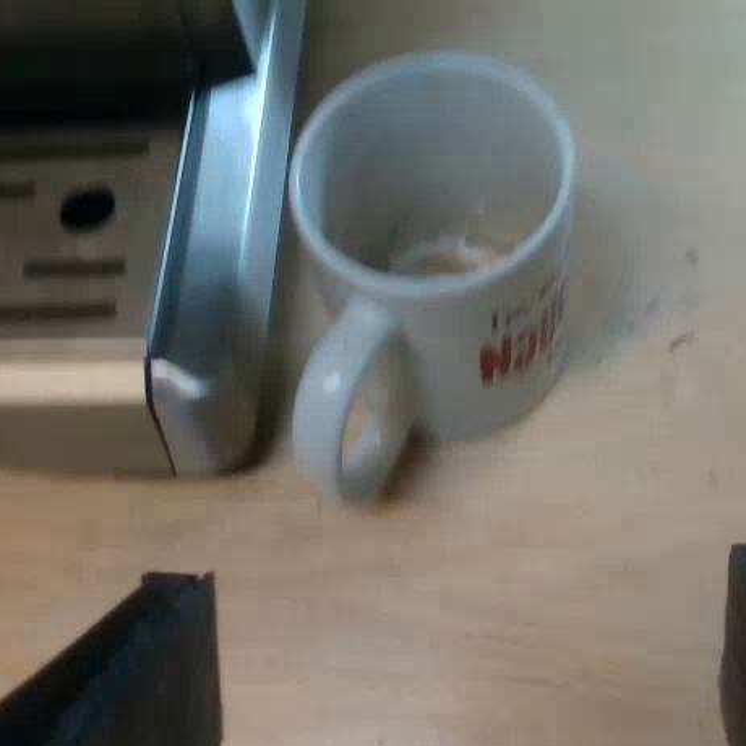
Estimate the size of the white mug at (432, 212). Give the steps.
Physical size ≈ 12.6 cm
Endpoints: (430, 54), (437, 438)
Size in the image = sqrt((437 - 430)^2 + (438 - 54)^2) = 384 px
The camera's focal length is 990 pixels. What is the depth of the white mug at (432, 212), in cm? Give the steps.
Depth = focal length * physical size / size in the image = 990 * 12.6 / 384 = 32.5 cm
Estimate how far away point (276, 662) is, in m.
0.32
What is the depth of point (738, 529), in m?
0.33
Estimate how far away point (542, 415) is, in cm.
35.3
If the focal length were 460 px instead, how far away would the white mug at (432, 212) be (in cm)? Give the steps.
Depth = focal length * physical size / size in the image = 460 * 12.6 / 384 = 15.1 cm
